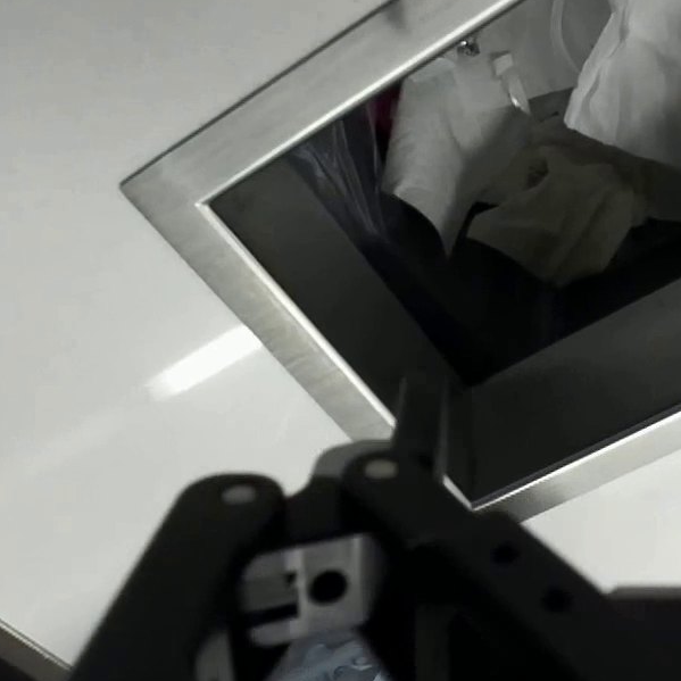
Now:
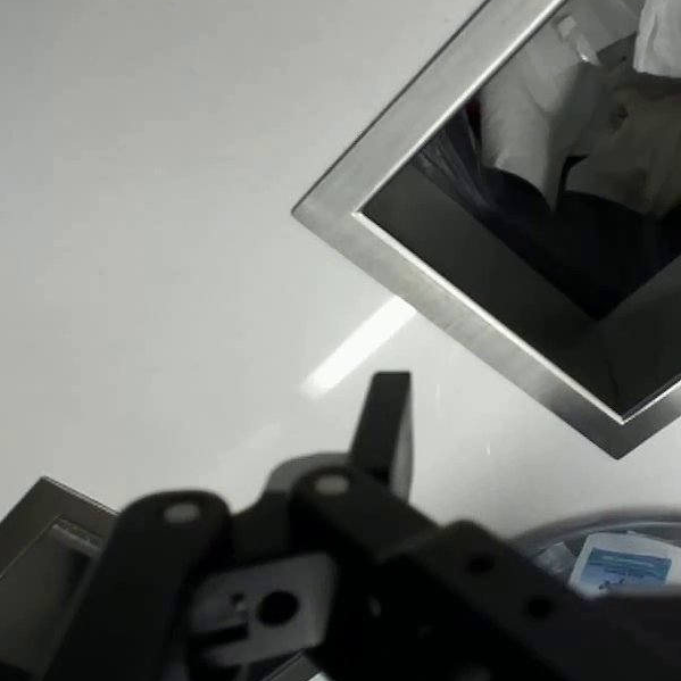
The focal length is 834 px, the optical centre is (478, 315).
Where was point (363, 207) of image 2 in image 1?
[211, 199]
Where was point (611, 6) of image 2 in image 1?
[553, 53]
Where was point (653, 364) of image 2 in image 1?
[519, 451]
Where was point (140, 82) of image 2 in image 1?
out of view
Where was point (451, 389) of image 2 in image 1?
[281, 436]
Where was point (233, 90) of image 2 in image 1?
[71, 16]
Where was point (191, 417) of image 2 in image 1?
out of view
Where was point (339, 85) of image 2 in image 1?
[208, 44]
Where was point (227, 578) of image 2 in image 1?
on the gripper
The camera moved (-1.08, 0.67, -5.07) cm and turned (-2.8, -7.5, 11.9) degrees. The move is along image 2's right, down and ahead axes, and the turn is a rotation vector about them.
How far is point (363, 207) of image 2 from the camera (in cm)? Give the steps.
Same point in image 1: (211, 199)
Lens distortion: small
Corrected for the turn = (211, 199) rotated by (2.8, 7.5, -11.9) degrees = (304, 207)
Disparity in x = 304 − 363 = -59 px
Pixels from centre = 304 − 478 = -174 px
Depth = (focal length × move right − pixels from centre × move ahead) / disparity = (834 × (-1.08) − (-174) × (-5.07)) / (-59) = (-900.72 − 882.18) / (-59) = -1782.9 / (-59) = 30.2 cm
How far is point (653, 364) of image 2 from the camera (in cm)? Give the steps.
Same point in image 1: (519, 451)
Lens distortion: small
Corrected for the turn = (519, 451) rotated by (2.8, 7.5, -11.9) degrees = (652, 389)
Disparity in y = 389 − 364 = 25 px
Pixels from centre = 389 − 315 = 74 px
Depth = (focal length × move down − pixels from centre × move ahead) / disparity = (834 × 0.67 − 74 × (-5.07)) / 25 = (558.78 − (-375.18)) / 25 = 933.96 / 25 = 37.4 cm
